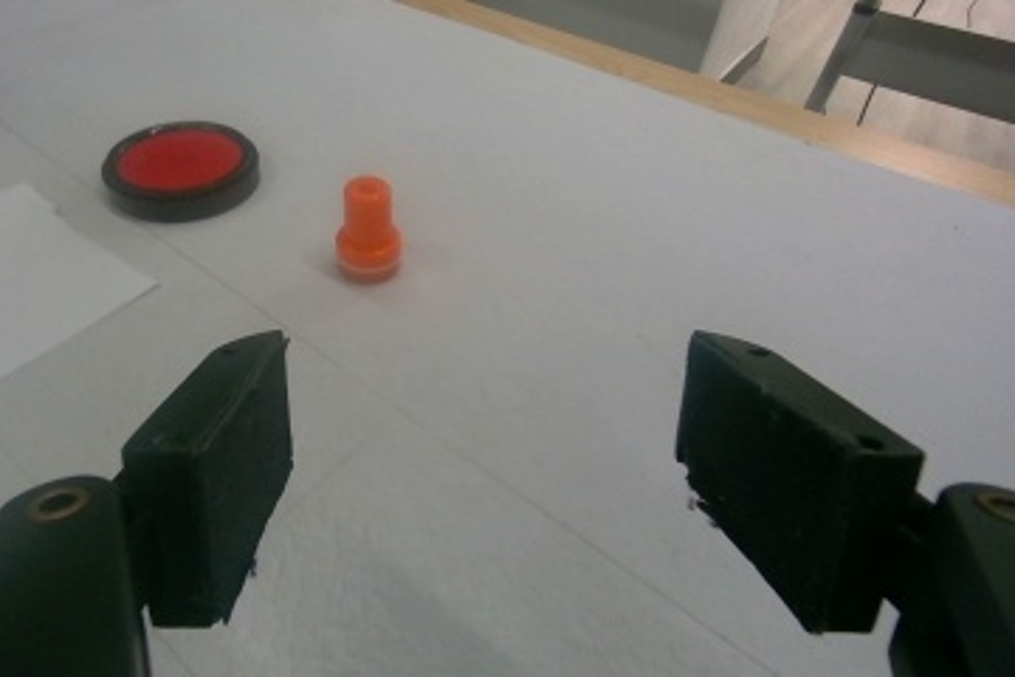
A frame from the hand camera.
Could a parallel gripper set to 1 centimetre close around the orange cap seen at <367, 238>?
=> nope
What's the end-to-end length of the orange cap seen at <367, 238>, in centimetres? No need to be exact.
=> 4 centimetres
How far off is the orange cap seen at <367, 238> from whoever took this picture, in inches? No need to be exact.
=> 9 inches
